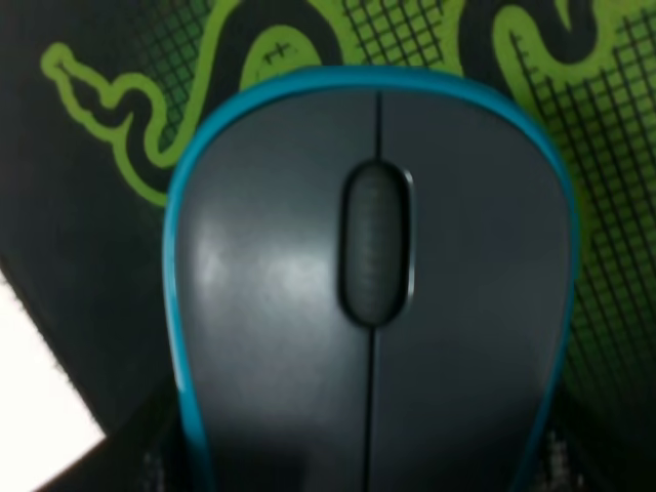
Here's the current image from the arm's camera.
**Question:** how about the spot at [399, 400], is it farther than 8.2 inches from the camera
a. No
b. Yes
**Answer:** a

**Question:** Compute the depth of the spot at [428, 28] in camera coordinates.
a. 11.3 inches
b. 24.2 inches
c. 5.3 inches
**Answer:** c

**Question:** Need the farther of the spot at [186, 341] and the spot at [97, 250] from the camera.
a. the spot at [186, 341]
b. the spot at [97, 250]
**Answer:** b

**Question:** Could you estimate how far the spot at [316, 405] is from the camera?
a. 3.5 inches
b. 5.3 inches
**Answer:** a

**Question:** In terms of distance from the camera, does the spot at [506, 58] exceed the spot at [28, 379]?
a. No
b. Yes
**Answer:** a

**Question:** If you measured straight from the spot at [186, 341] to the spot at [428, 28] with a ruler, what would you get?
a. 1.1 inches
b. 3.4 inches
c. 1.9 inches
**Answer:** b

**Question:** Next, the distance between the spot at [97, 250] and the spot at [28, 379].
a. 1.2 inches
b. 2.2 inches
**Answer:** b

